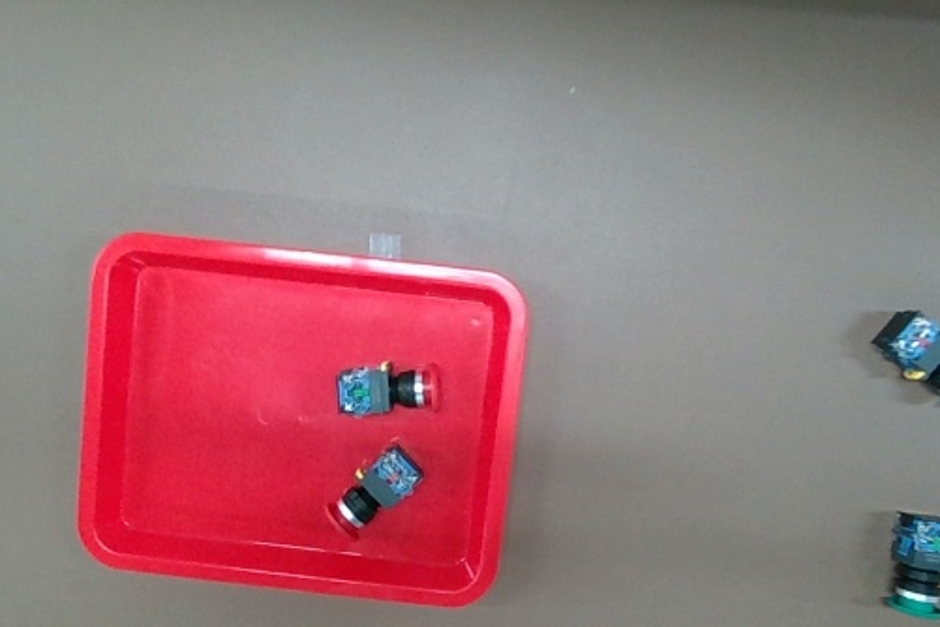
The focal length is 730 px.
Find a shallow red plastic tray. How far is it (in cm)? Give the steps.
Position in the image: (220, 451)
Edges: (87, 396), (512, 444)
Size in the image = sqrt((512 - 87)^2 + (444 - 396)^2) = 428 px
Real size ≈ 32.8 cm
Depth = focal length * real size / size in the image = 730 * 32.8 / 428 = 55.9 cm
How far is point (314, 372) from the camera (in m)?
0.582
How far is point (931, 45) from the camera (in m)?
0.549
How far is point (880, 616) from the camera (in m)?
0.598
